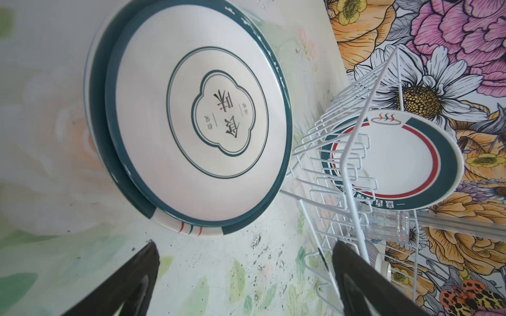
Input: To group a napkin with the plate at (x=413, y=161), which side of the photo, right or left, should it be placed on?
1) left
2) right
Output: 2
Input: If this photo were flipped top-to-bottom, on which side of centre would the plate at (x=413, y=161) be: left or right?
1) left
2) right
Output: 2
